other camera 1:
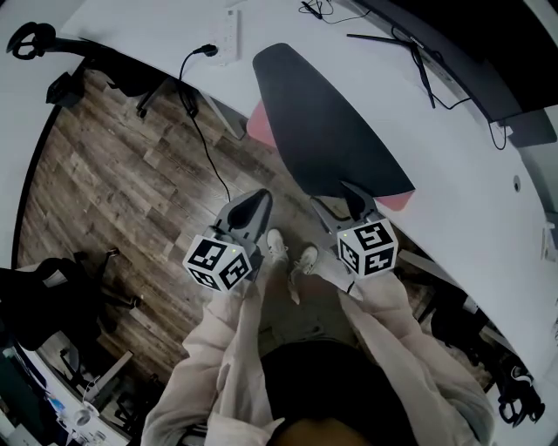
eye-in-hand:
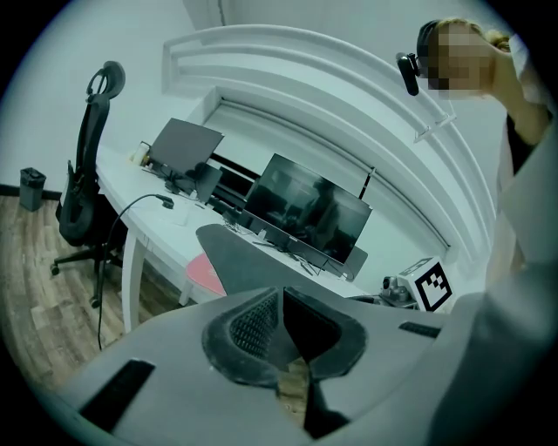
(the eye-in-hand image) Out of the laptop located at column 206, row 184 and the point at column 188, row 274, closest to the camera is the point at column 188, row 274.
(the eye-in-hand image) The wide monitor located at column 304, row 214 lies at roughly 0.663 m from the camera.
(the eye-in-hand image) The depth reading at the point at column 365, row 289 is 1.098 m.
